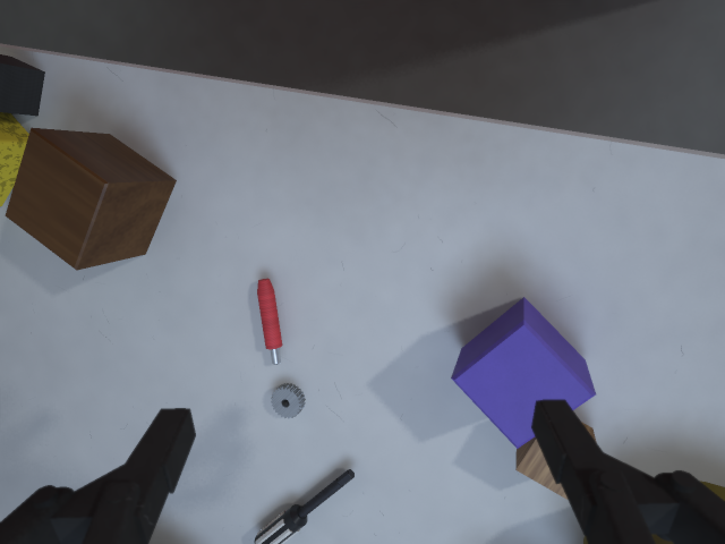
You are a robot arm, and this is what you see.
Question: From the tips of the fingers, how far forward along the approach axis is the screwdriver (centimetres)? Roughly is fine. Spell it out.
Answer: Eleven centimetres

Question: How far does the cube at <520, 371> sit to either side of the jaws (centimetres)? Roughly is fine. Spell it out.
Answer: Seven centimetres right

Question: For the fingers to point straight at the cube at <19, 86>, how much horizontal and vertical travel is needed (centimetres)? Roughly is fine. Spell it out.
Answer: Twenty-one centimetres left / six centimetres up

